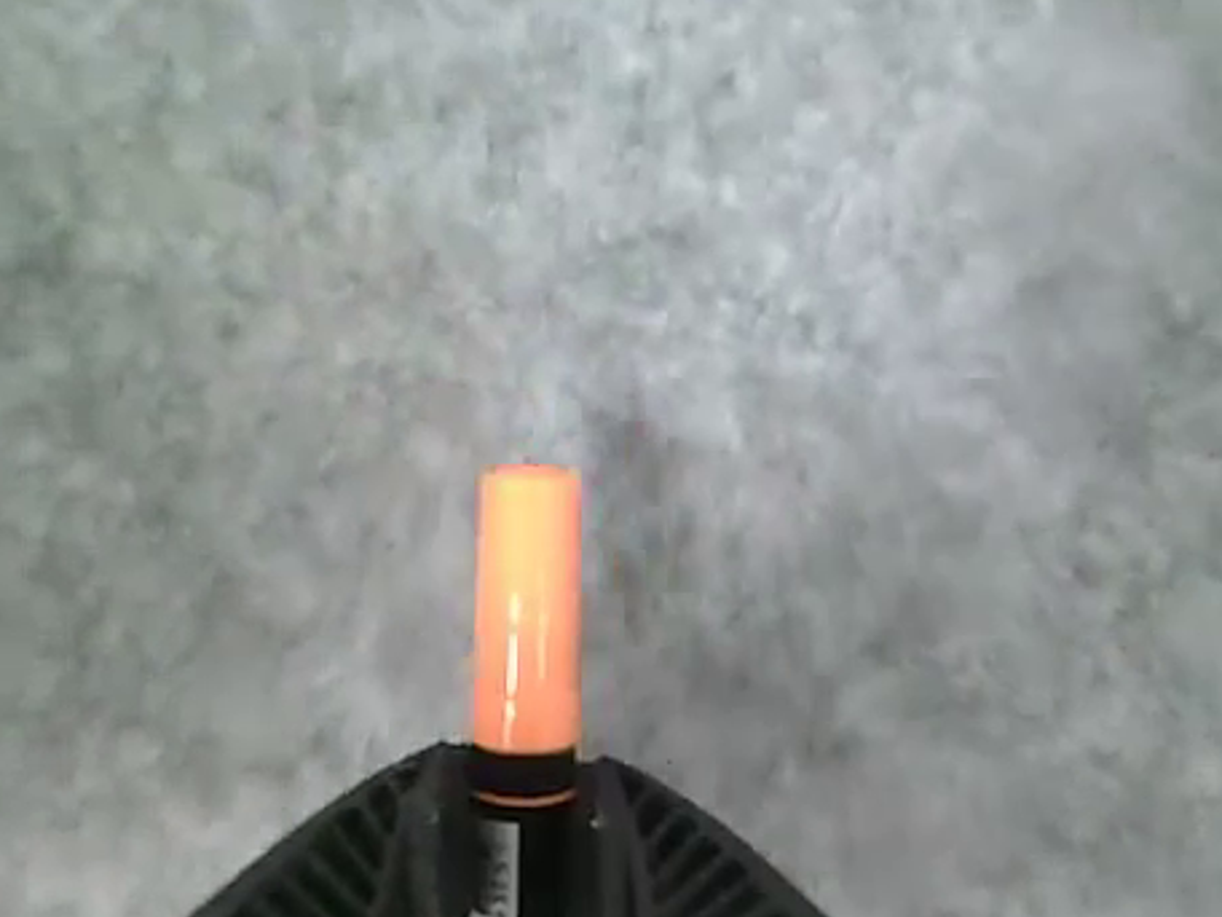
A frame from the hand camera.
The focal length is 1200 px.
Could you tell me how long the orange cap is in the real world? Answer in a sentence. The estimated length of the orange cap is 2.7 centimeters.
